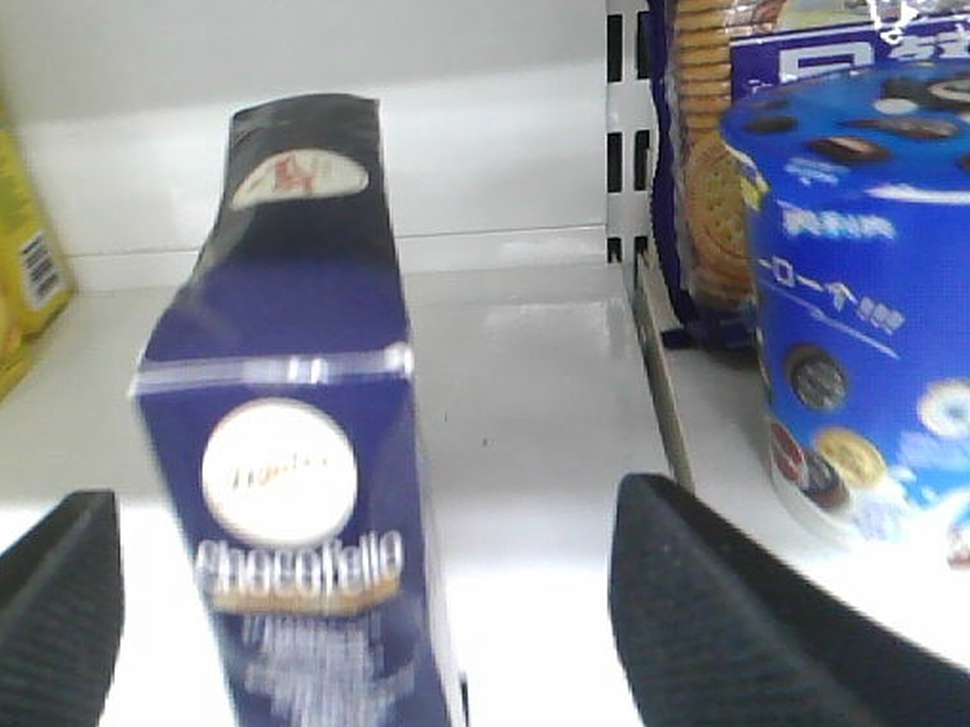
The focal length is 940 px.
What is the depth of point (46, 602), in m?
0.092
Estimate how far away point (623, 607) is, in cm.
11.3
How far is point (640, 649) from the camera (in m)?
0.109
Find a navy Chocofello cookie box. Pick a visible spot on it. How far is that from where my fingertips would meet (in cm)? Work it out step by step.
Where the fingertips would meet: pixel (363, 554), depth ≈ 12.0 cm
Navy Chocofello cookie box: pixel (272, 384), depth ≈ 13.5 cm
Forward = object depth − fingertip depth = 13.5 − 12.0 = 1.5 cm
Right of the fingertips ≈ -1.3 cm
Down from the fingertips ≈ -2.1 cm
Total distance = √(forward² + right² + down²) = √(1.5² + (-1.3)² + (-2.1)²) = 2.9 cm
